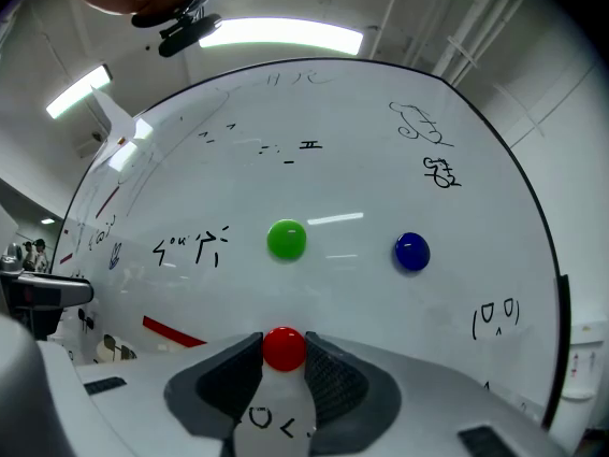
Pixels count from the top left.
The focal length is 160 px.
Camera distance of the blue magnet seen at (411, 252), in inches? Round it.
It's 4 in away.
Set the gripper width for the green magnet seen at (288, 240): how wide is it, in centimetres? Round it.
I'd say 3 cm.
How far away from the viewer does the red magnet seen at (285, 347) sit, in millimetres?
I'd estimate 105 mm.
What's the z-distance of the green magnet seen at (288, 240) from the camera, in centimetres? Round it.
I'd say 12 cm.
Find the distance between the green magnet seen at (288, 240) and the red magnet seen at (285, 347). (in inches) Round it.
Close to 3 in.
